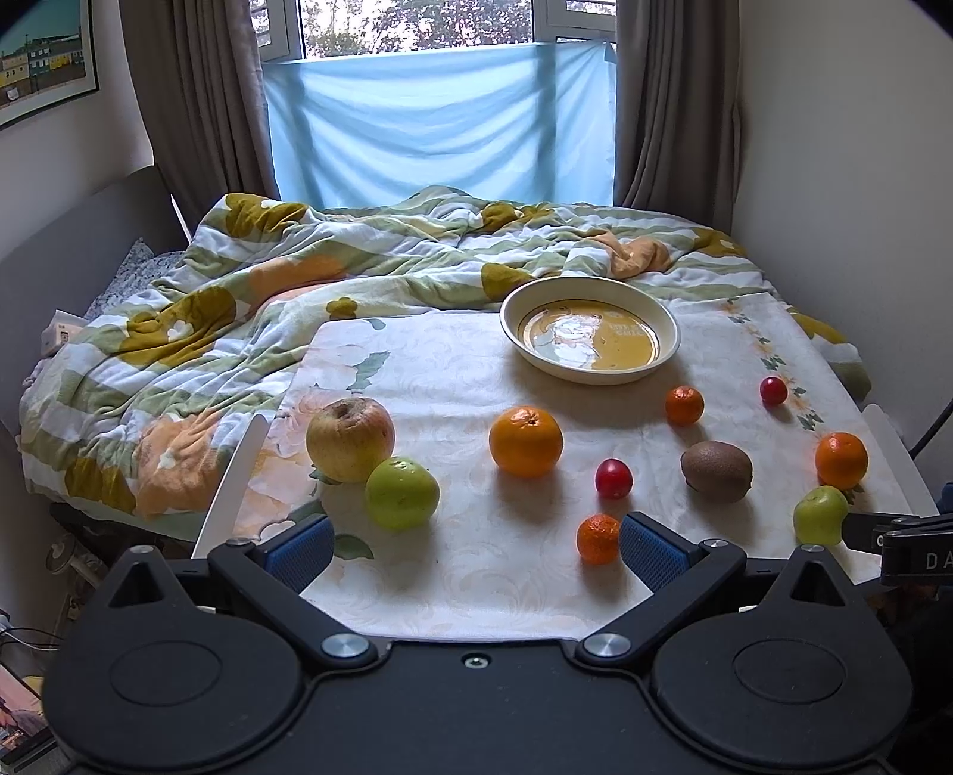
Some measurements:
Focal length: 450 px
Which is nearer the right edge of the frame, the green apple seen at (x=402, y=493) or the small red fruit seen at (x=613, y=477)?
The small red fruit
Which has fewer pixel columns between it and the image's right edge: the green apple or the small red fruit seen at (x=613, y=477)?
The small red fruit
